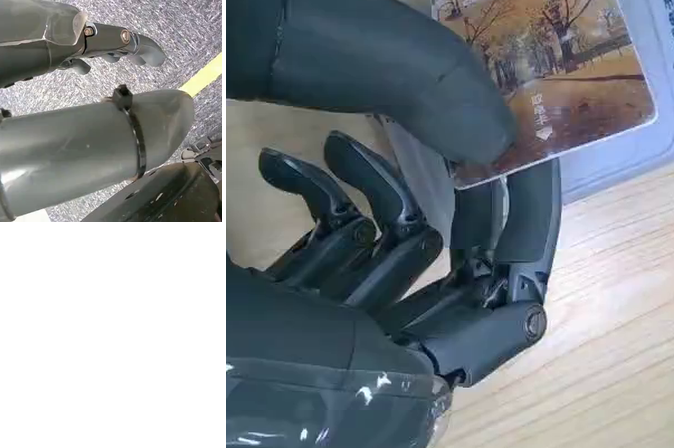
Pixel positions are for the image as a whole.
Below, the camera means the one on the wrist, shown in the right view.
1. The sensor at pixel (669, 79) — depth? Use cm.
18.4cm or so.
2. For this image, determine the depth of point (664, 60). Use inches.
I'd estimate 7.2in.
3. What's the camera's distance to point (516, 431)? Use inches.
Estimated at 8.8in.
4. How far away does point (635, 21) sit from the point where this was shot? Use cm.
18.1cm or so.
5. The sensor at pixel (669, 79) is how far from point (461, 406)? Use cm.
They're about 16.5cm apart.
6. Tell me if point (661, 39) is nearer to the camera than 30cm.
yep
